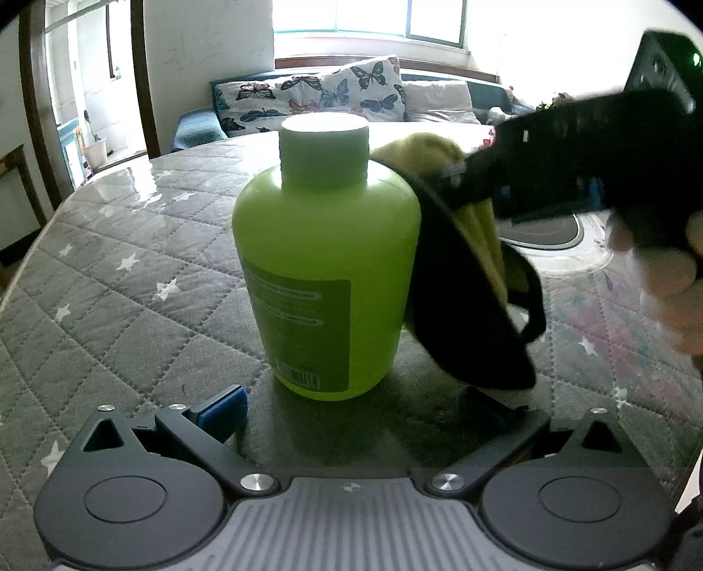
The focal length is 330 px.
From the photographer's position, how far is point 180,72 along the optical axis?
1283 millimetres

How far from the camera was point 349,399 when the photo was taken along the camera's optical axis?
157 millimetres

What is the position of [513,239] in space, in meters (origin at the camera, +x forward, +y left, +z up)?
(0.280, -0.153, 0.069)

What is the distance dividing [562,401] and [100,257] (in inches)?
15.12

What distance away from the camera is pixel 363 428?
5.75 inches

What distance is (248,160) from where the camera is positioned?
15.50 inches

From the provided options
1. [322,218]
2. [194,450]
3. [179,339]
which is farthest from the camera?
[179,339]

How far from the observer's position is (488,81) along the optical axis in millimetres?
2221

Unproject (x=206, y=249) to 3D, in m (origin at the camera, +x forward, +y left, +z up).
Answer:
(0.244, 0.119, 0.050)

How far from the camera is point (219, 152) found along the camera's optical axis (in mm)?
431

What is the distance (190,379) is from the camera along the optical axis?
0.524ft

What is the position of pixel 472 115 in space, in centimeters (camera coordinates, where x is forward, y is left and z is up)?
(188.1, -83.7, 137.1)

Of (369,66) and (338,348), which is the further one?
(369,66)

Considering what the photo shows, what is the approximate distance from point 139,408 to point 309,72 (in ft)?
6.540

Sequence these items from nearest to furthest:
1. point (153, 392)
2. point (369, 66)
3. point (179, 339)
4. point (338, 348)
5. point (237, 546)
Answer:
point (237, 546), point (338, 348), point (153, 392), point (179, 339), point (369, 66)

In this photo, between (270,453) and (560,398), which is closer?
(270,453)

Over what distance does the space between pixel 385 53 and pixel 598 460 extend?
303.4cm

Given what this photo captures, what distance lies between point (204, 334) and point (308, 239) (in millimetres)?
123

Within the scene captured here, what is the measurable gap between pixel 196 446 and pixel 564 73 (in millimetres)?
2866

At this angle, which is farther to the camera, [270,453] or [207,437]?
[270,453]

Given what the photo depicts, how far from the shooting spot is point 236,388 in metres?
0.133

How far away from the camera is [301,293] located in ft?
0.335

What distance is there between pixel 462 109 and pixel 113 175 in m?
2.211
